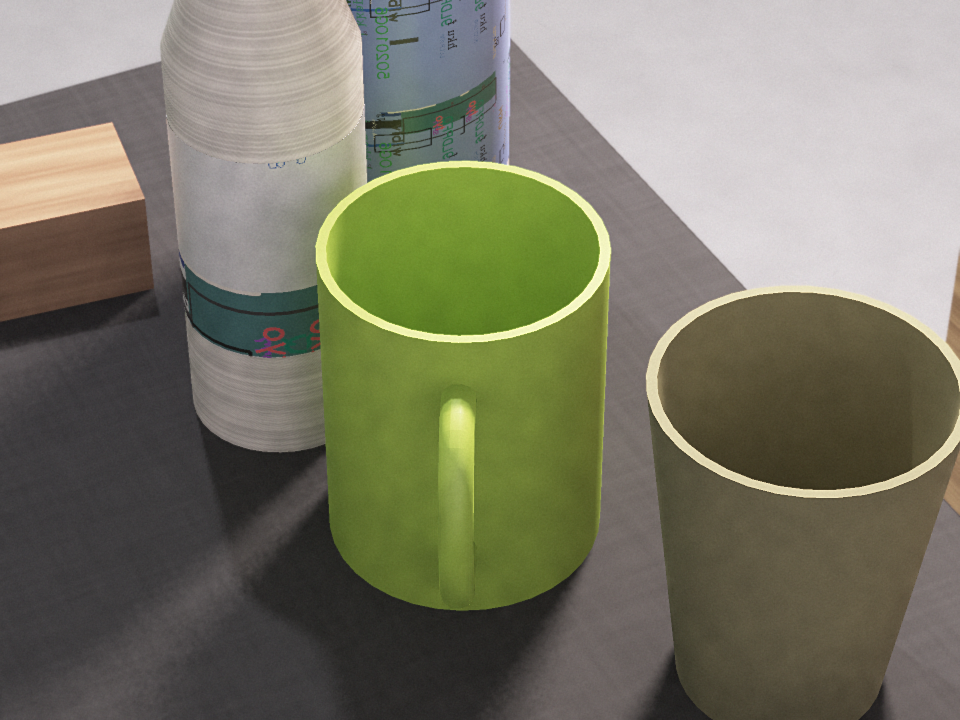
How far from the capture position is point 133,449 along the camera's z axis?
850 mm

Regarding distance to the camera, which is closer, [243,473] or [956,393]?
[956,393]

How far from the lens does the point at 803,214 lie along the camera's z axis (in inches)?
80.70

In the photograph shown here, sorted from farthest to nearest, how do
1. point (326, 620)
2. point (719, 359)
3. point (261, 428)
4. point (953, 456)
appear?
1. point (261, 428)
2. point (326, 620)
3. point (719, 359)
4. point (953, 456)

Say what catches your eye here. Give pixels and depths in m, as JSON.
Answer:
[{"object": "mug", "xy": [463, 389], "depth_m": 0.733}]

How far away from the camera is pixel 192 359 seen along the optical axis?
0.847 meters

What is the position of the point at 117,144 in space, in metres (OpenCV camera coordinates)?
(-0.126, -0.075, 0.912)

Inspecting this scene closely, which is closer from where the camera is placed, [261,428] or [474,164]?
[474,164]

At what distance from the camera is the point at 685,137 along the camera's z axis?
83.79 inches

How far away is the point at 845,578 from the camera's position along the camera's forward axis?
2.299 ft

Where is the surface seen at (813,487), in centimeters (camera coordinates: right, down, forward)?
(9.8, 3.8, 77.4)

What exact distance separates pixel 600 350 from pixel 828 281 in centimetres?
124.4

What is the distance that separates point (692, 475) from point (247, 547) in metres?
0.181

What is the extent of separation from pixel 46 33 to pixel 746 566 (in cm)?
164.0

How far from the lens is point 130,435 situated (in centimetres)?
85.5

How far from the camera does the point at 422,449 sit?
2.475ft

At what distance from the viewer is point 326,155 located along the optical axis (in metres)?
0.781

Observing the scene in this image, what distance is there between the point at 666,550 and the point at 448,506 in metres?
0.064
